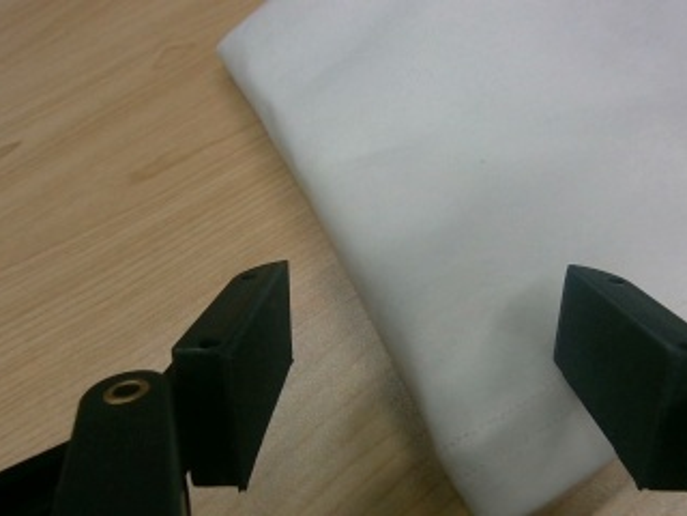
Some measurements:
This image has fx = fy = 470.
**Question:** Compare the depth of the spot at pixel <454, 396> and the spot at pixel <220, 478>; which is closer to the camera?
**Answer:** The spot at pixel <220, 478>, it seems.

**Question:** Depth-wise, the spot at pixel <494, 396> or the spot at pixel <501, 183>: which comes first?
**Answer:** The spot at pixel <494, 396> sits closer.

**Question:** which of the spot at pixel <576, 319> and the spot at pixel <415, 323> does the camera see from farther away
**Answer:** Looks like the spot at pixel <415, 323>.

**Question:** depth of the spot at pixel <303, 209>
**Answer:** Estimated at 6.3 inches.

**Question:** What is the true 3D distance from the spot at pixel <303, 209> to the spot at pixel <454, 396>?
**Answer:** Around 3.3 inches, point to point.

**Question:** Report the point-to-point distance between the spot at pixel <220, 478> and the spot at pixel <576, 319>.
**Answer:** Around 2.6 inches.

